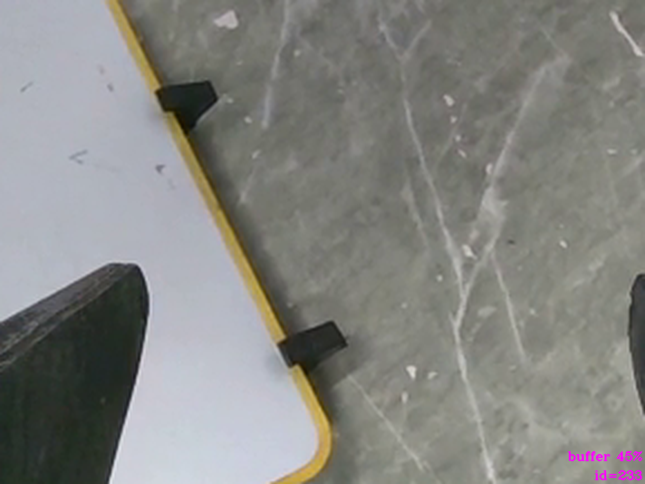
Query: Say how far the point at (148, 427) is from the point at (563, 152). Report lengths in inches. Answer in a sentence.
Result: The estimated distance from the point at (563, 152) to the point at (148, 427) is 9.6 in.
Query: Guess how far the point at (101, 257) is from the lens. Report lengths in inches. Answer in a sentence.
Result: The point at (101, 257) has a depth from the camera of 16.4 in.
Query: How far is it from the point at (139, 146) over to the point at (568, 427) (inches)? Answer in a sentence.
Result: The estimated distance from the point at (568, 427) to the point at (139, 146) is 10.0 in.
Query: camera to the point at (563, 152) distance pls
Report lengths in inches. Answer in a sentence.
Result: From the viewpoint of this photo, the point at (563, 152) is 17.6 in away.
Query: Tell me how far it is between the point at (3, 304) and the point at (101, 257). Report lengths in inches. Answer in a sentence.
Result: As the crow flies, the point at (3, 304) to the point at (101, 257) is 1.9 in.
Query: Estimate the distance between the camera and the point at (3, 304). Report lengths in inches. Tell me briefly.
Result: The point at (3, 304) sits 15.5 in from the camera.
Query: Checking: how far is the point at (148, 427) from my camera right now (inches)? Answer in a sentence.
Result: From where the picture was taken, the point at (148, 427) is about 15.4 in away.
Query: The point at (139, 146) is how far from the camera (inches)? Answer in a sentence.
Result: The distance from the camera to the point at (139, 146) is 17.7 in.
